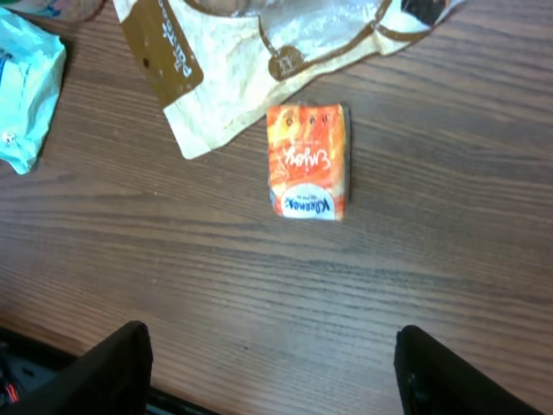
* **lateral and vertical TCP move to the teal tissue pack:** Left: 8.7 inches; up: 1.3 inches
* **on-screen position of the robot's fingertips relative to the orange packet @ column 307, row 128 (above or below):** Below
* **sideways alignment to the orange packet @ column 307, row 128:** Right: 0.6 inches
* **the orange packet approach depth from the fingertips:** 6.5 inches
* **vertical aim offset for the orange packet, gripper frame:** Up: 0.7 inches
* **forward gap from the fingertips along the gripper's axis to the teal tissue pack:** 9.0 inches
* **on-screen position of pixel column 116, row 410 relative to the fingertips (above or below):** Below
